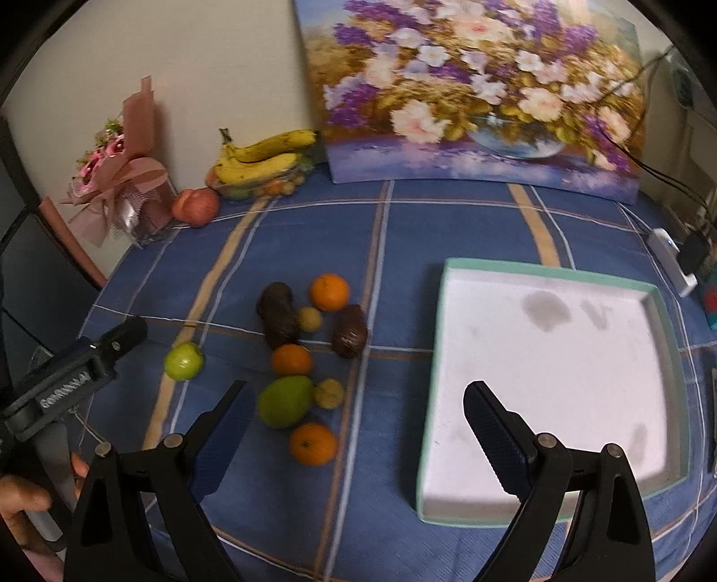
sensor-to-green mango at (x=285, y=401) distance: 202 mm
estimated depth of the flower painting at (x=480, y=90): 273 mm
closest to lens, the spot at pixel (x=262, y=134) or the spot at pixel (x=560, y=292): the spot at pixel (x=560, y=292)
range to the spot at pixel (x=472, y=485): 163 mm
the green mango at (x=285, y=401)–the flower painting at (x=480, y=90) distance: 458 mm
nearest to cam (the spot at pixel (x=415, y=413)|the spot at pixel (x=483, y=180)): the spot at pixel (x=415, y=413)
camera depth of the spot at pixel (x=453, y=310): 252 mm
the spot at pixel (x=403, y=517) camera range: 160 mm
